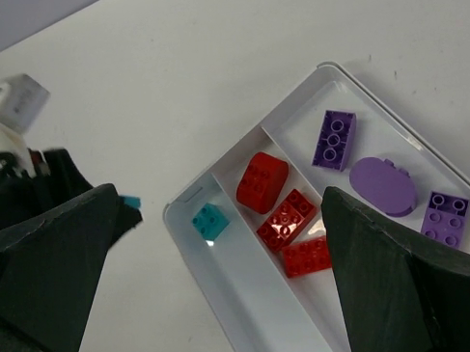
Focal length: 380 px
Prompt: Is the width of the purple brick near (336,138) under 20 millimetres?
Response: No

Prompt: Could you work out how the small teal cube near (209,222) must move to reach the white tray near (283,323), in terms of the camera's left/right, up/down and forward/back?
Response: 78 millimetres to the right, then 93 millimetres down, then 54 millimetres back

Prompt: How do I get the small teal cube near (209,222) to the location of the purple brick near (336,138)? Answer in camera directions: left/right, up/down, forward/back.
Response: 136 millimetres to the right, then 96 millimetres up, then 37 millimetres back

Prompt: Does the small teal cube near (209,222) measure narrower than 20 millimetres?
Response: No

